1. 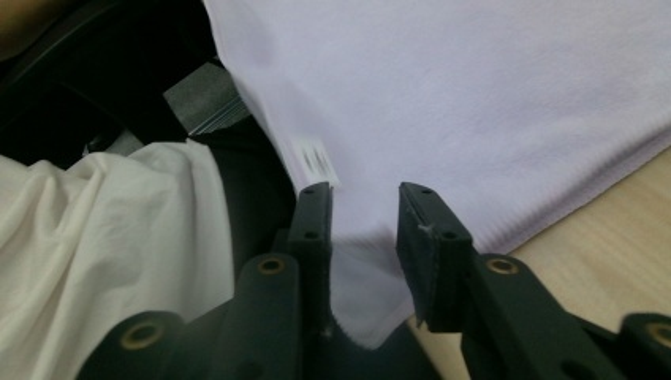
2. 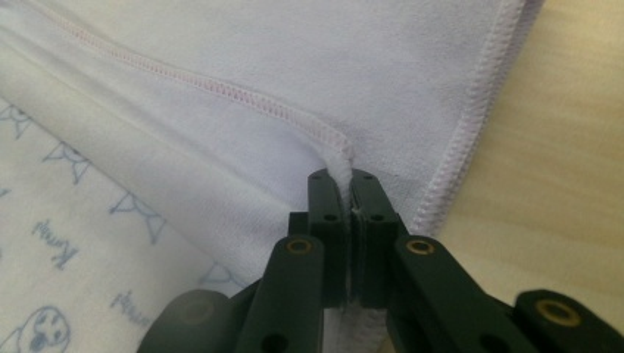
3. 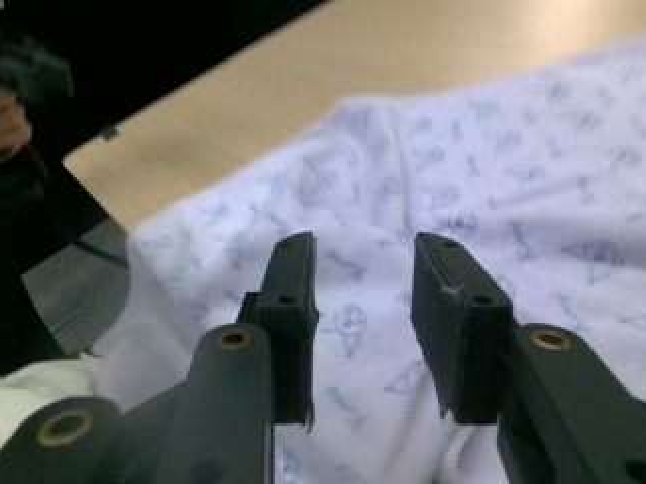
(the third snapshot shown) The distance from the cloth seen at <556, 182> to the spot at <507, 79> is 17cm.
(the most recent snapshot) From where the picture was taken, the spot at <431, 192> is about 34cm away.
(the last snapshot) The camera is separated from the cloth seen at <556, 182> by 32cm.
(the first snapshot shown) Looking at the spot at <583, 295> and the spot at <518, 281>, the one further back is the spot at <583, 295>.
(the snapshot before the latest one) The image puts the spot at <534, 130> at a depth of 12cm.
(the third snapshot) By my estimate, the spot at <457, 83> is 46cm from the camera.
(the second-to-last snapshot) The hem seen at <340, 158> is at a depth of 11cm.
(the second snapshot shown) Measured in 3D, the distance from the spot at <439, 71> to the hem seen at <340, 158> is 6cm.
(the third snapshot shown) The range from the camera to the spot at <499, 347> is 7cm.
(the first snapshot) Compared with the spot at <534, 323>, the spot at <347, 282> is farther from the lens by 10cm.
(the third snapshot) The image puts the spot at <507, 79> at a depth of 43cm.
